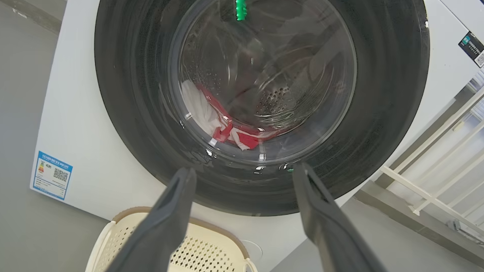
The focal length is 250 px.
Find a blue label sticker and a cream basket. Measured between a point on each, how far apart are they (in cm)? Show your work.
Blue label sticker: pixel (53, 171), depth ≈ 44.8 cm
Cream basket: pixel (209, 263), depth ≈ 52.5 cm
Difference in the image plane ≈ 34.8 cm
Depth difference = 52.5 - 44.8 = 7.7 cm
Distance = √(difference in the image plane² + depth difference²) = √(34.8² + 7.7²) = 35.6 cm
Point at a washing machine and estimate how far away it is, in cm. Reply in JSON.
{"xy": [250, 63], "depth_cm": 40.3}
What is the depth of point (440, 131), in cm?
106.5
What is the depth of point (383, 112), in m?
0.357
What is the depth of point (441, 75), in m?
0.368
